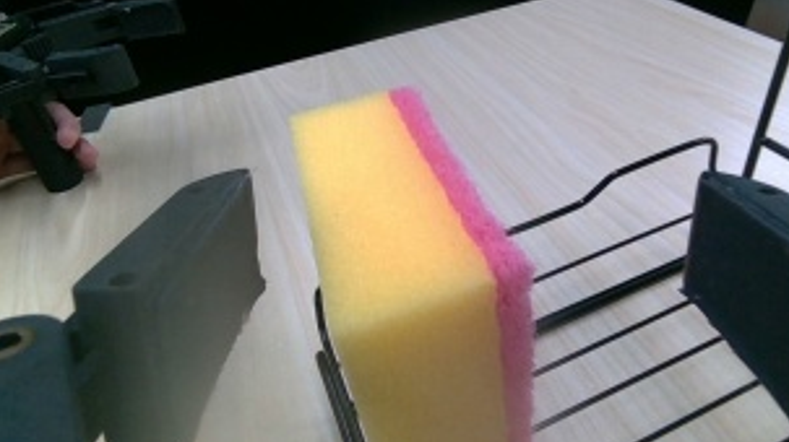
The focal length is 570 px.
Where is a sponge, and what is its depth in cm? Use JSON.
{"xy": [404, 284], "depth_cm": 8.1}
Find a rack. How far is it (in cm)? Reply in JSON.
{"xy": [652, 284], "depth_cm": 25.5}
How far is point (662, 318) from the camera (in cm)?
24.1
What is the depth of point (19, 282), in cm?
30.6
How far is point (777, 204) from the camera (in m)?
0.09
